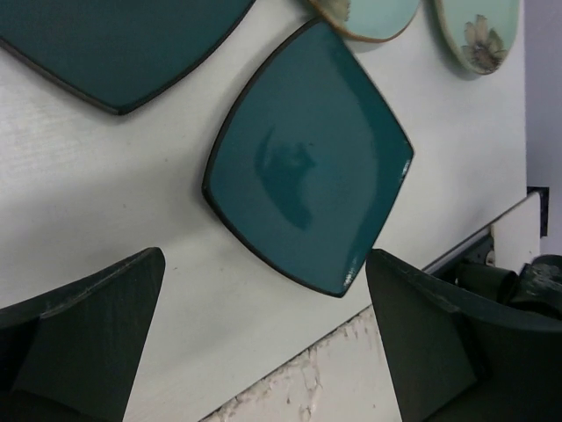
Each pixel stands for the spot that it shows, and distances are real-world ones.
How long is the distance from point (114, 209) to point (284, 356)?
0.617 feet

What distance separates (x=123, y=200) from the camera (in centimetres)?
21.1

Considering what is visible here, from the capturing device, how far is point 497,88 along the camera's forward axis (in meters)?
0.477

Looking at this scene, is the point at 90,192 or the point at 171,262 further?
the point at 171,262

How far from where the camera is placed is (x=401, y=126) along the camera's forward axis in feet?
1.185

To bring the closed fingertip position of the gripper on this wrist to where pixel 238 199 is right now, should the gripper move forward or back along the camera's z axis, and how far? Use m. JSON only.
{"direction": "forward", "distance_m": 0.087}

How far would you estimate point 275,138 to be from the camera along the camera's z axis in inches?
9.89

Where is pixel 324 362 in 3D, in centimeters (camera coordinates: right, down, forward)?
(4.6, 14.1, 33.0)

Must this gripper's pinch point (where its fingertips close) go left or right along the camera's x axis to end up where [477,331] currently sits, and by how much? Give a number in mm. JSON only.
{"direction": "right", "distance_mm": 46}

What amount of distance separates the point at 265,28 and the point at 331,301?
24.1 cm

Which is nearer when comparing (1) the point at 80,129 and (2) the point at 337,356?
(1) the point at 80,129

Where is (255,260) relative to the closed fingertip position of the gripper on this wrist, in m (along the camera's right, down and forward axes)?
(-0.012, 0.018, 0.123)

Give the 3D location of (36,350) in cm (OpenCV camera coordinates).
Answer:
(-5.2, 2.9, 7.3)

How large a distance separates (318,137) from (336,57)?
0.065 m

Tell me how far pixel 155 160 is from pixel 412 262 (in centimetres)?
31.0

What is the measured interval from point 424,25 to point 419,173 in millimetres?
158

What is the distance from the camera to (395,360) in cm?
11.6

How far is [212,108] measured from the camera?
0.781 ft

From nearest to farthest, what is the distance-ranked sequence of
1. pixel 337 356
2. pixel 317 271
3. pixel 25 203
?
pixel 25 203, pixel 317 271, pixel 337 356

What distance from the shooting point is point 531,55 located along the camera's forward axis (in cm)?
56.1

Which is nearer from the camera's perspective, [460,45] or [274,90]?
[274,90]

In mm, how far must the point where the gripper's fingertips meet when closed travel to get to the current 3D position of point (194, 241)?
106

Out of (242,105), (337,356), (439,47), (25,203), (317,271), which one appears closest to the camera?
(25,203)

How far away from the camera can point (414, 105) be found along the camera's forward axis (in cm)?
37.1

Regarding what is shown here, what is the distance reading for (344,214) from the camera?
30.1cm

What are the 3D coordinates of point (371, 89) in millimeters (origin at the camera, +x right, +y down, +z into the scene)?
(83, -112, 300)

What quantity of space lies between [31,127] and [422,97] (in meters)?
0.363
